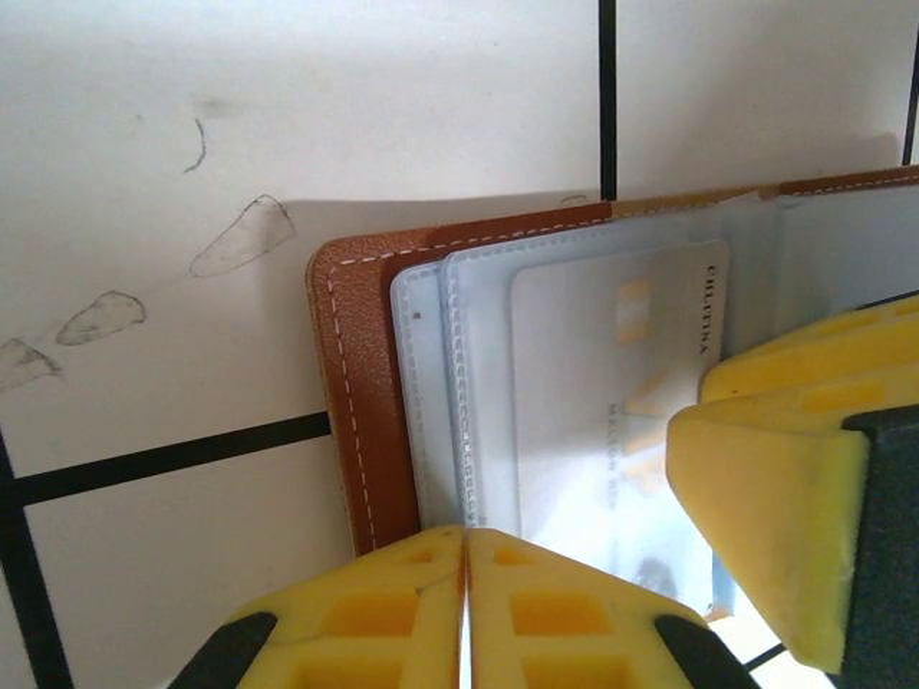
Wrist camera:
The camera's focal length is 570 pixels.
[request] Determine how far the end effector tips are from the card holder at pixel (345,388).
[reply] roughly 0.035 metres
